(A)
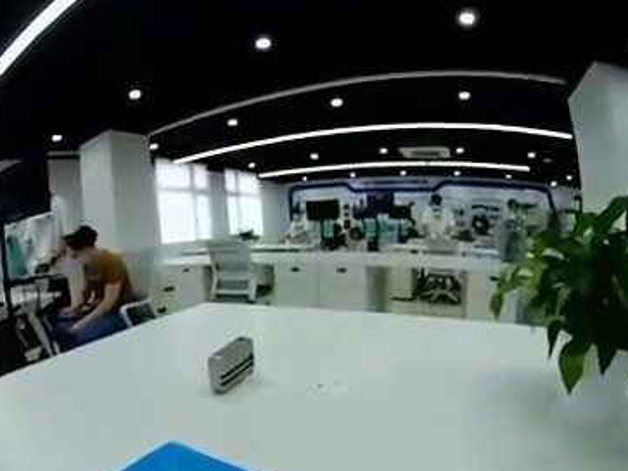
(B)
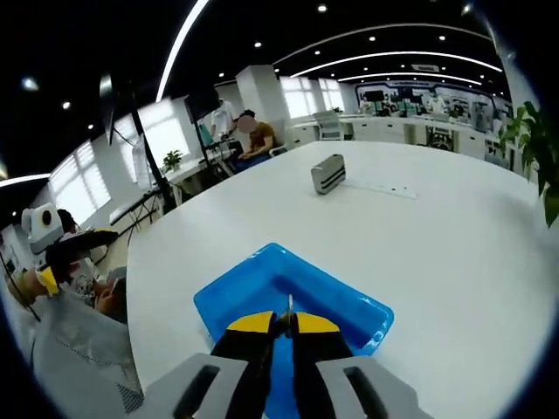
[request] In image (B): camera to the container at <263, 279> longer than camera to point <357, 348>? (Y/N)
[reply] Y.
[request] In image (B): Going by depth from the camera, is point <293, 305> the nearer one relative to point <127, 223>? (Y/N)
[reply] Y.
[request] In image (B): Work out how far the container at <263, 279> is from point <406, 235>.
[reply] 0.23 meters.
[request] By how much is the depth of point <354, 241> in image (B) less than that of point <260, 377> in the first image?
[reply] 0.36 meters.
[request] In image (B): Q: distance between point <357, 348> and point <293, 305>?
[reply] 0.09 meters.
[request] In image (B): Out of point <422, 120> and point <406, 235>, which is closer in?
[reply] Point <406, 235>.
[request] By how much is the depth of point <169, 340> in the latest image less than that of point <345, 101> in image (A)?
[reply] 4.17 meters.
